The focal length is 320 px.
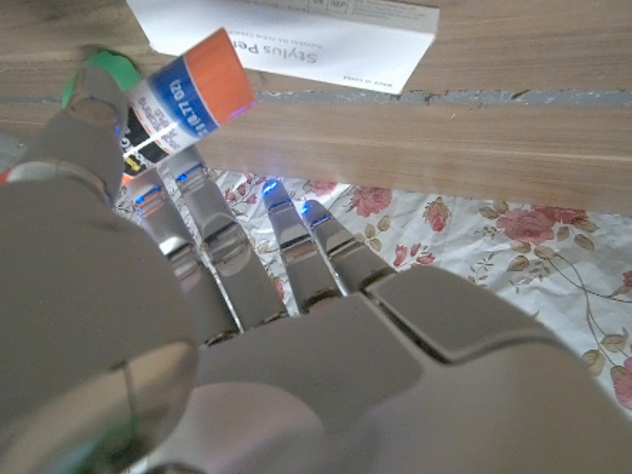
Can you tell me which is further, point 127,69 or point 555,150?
point 555,150

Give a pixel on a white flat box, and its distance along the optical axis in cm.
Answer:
(284, 23), 19.3 cm

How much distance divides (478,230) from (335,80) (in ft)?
1.111

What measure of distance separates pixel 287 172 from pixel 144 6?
35.9 centimetres

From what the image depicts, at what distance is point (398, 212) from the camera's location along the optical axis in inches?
20.57

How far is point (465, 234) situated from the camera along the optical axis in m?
0.492

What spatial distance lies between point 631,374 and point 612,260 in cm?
12.0

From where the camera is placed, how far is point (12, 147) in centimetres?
65.7

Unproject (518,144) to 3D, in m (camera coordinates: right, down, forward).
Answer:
(0.180, -0.077, 0.330)

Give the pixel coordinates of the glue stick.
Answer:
(187, 97)

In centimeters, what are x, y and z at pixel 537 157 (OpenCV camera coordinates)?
(20.7, -6.9, 35.0)

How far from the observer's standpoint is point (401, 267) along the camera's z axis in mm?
499

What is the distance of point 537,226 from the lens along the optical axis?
47.6 centimetres

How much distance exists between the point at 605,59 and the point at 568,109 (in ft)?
0.175

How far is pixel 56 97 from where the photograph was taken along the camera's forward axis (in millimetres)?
387

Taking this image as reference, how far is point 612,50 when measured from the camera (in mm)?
210

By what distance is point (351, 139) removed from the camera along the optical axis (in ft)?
1.221

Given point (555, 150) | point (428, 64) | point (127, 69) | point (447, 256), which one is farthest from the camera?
point (447, 256)

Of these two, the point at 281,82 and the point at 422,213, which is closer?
the point at 281,82
